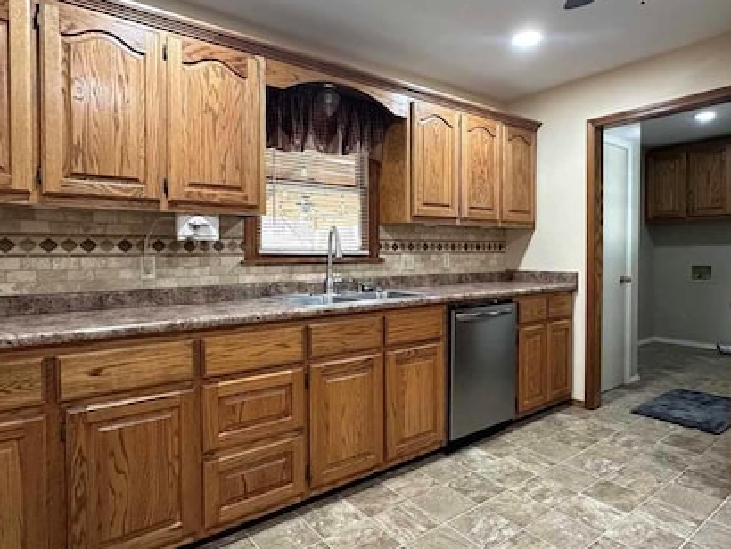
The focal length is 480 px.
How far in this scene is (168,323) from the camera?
71.8 inches

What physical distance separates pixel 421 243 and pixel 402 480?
5.54 ft

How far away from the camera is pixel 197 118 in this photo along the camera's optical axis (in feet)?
7.09

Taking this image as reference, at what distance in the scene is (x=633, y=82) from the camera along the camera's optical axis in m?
3.20

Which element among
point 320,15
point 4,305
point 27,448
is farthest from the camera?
point 320,15

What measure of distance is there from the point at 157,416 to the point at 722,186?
19.0ft

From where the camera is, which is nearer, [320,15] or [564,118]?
[320,15]

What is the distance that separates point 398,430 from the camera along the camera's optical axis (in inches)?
102

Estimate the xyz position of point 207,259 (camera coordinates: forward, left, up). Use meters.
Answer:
(2.55, 0.83, 0.08)

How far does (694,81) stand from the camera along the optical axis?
2.88 meters

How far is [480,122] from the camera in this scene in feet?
11.1

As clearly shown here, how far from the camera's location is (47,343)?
1623 millimetres

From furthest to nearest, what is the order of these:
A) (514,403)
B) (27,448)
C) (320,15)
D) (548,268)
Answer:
(548,268) > (514,403) > (320,15) > (27,448)

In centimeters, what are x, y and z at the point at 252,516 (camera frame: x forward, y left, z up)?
(210, 48, -104)

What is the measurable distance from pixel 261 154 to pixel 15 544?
1751 mm

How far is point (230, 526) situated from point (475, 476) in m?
1.26

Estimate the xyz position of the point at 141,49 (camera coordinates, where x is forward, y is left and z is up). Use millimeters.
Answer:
(2007, 932, 948)

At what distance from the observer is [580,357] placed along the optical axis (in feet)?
11.9

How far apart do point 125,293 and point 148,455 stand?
802 millimetres

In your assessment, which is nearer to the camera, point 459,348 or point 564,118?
point 459,348

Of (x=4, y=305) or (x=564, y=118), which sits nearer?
(x=4, y=305)

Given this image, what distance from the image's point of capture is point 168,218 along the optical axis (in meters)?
2.40

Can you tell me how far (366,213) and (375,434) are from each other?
147cm
